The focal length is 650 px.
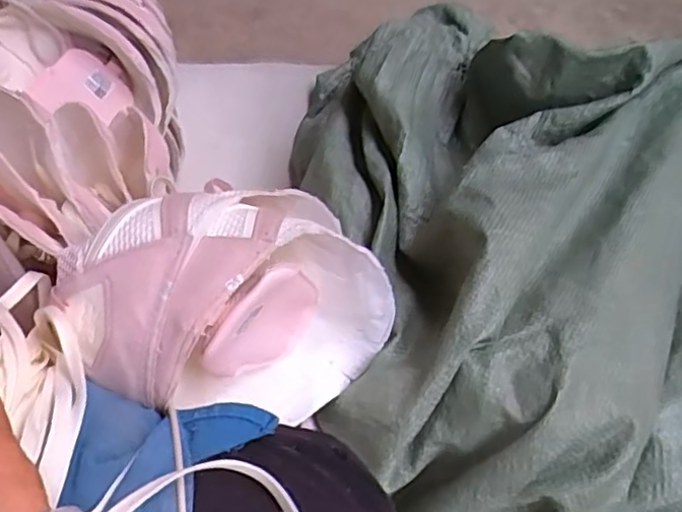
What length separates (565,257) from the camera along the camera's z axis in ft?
1.861

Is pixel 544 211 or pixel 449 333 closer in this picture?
pixel 449 333

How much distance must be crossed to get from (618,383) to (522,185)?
191mm

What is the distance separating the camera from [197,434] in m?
0.331

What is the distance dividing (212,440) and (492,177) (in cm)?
37.6

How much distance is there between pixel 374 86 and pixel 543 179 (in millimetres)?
219

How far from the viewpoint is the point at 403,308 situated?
0.569m

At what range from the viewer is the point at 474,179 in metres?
0.594

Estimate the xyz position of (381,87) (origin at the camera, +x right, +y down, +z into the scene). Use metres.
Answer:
(0.043, -0.182, 0.702)

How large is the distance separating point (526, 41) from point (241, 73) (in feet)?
1.569

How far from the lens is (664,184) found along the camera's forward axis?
60.4 centimetres

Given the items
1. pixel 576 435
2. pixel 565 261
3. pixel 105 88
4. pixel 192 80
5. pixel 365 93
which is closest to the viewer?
pixel 576 435

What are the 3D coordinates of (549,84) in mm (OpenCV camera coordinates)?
(215, -177, 682)

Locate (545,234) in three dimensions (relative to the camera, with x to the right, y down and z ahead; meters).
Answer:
(0.173, -0.019, 0.561)

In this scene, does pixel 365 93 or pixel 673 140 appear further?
pixel 365 93

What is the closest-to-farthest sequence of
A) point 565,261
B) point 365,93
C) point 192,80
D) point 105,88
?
point 565,261 < point 105,88 < point 365,93 < point 192,80

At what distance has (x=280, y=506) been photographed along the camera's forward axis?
0.307m

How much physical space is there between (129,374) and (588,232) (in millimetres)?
425

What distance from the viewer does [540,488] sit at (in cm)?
47.9

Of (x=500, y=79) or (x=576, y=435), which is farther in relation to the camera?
(x=500, y=79)

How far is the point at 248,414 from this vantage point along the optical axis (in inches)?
13.51

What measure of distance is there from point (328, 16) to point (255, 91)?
302 mm

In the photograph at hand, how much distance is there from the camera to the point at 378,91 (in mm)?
707
